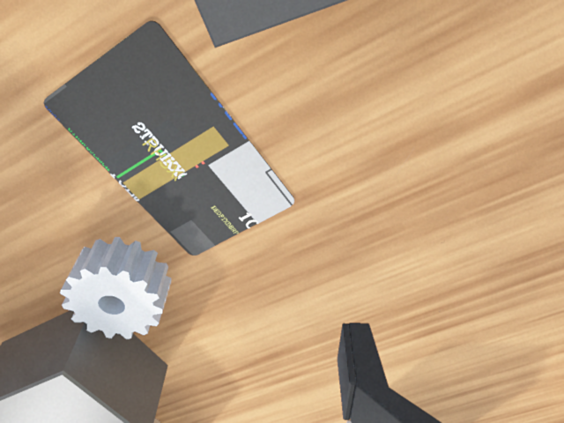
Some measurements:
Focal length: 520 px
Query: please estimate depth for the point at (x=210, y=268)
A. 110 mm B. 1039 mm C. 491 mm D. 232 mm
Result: D
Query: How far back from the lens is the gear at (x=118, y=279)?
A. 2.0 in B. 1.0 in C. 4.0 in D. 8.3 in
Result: D
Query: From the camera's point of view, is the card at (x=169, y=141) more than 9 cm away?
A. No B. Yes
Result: B
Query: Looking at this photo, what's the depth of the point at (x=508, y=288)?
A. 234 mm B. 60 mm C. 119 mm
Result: A
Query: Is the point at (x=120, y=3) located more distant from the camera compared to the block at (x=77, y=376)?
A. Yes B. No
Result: B
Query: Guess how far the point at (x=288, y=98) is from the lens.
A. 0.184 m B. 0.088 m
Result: A
